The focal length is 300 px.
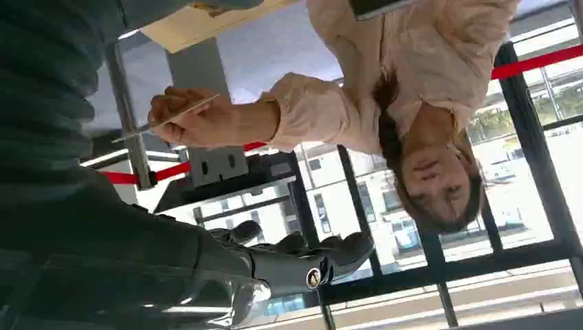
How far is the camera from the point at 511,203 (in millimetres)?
2663

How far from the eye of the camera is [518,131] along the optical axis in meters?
2.705

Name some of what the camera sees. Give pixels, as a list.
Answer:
- thin card (166, 119)

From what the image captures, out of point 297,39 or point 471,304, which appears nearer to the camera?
point 297,39

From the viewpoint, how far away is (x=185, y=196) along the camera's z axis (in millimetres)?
1008

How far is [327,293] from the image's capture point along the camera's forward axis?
113.19 inches

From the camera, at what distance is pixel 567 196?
2528mm

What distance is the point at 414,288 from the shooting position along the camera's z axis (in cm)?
273.2

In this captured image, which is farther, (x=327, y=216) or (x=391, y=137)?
(x=327, y=216)

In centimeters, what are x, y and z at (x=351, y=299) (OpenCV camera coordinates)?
(56.3, 125.8, 282.0)

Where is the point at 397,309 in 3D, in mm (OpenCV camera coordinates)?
(977, 1317, 2744)

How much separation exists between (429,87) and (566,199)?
2.746 m

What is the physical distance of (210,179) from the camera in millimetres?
1018

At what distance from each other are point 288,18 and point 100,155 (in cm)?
213.0

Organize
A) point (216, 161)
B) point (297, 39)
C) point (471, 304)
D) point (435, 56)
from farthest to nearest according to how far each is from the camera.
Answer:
point (471, 304), point (297, 39), point (216, 161), point (435, 56)

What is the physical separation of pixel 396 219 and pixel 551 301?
140.8cm

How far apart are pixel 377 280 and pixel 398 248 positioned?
1.218ft

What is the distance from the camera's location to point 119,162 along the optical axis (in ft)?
8.879
